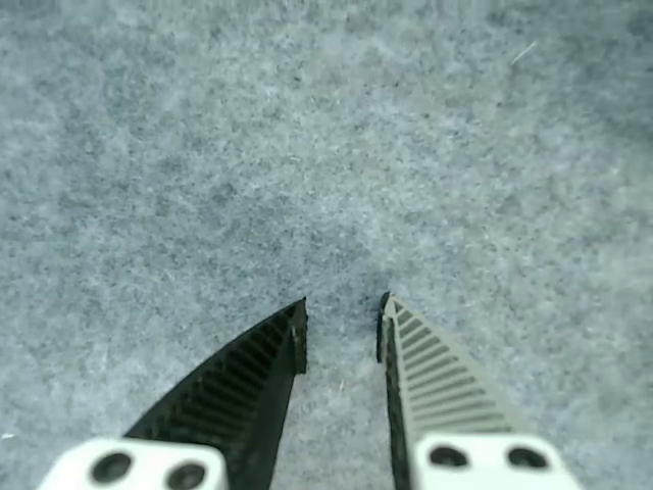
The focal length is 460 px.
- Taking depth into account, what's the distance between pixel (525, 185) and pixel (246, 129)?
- 73 millimeters.
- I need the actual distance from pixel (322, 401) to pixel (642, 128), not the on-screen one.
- 108 millimeters.
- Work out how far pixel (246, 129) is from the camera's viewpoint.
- 120 millimeters.
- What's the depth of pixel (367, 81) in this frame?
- 117 millimeters.
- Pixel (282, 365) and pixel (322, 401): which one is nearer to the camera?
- Pixel (282, 365).
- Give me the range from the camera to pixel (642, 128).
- 114 millimeters.
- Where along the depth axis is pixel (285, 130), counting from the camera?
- 120 millimeters.
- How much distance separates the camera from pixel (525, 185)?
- 118 millimeters.
